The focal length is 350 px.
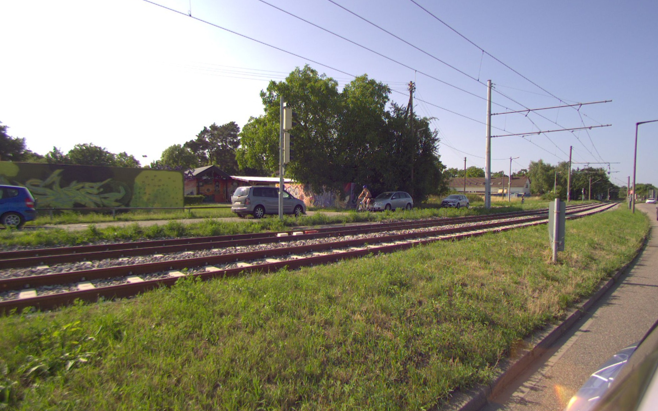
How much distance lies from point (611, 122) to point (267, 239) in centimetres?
2480

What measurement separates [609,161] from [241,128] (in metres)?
65.3

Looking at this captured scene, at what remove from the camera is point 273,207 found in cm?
1839

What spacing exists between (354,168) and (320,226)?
1979 cm

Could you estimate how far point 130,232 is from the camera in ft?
30.9

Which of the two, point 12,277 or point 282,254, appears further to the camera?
point 282,254

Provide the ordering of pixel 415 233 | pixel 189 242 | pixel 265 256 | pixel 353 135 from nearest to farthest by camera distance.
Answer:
pixel 265 256 < pixel 189 242 < pixel 415 233 < pixel 353 135

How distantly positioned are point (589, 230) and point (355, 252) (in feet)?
31.5

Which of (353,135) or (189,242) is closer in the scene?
(189,242)

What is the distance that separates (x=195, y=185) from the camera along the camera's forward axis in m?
46.6

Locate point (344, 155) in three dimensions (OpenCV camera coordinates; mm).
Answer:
(1328, -4255, 31138)

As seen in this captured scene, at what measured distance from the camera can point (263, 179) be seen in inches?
1845

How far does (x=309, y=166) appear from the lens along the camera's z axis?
31146mm

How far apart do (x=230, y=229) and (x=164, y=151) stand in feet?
191

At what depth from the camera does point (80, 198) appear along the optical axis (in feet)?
69.3

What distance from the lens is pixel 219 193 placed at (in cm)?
4961

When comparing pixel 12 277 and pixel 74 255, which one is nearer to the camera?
pixel 12 277

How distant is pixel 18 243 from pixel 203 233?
14.0 feet

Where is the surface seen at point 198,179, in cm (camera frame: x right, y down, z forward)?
(-1790, -337, 4779)

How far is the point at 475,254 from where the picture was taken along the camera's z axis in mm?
6356

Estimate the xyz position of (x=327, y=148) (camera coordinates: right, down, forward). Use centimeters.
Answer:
(-10, -543, 3435)

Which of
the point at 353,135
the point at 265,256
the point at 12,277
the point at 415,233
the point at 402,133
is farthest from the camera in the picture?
the point at 402,133

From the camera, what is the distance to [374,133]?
1190 inches
